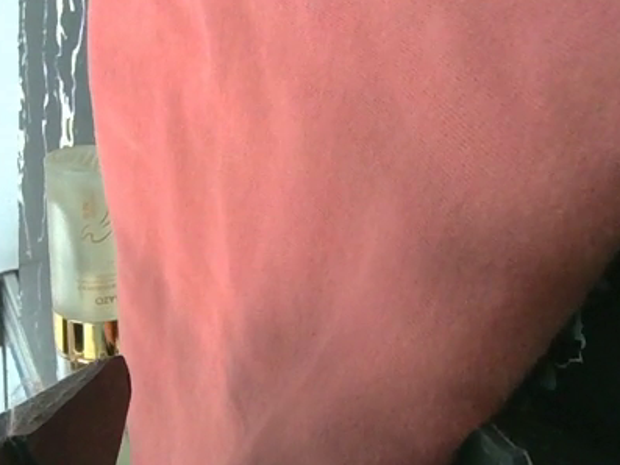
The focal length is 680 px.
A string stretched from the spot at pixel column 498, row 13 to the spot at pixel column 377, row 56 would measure 3 centimeters.
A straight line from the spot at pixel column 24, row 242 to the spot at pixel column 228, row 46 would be 40 centimeters long.
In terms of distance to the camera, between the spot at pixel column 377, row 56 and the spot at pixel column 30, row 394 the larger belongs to the spot at pixel column 30, row 394.
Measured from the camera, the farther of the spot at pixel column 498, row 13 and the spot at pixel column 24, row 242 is the spot at pixel column 24, row 242.
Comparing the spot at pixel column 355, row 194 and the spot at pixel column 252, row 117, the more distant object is the spot at pixel column 252, row 117.
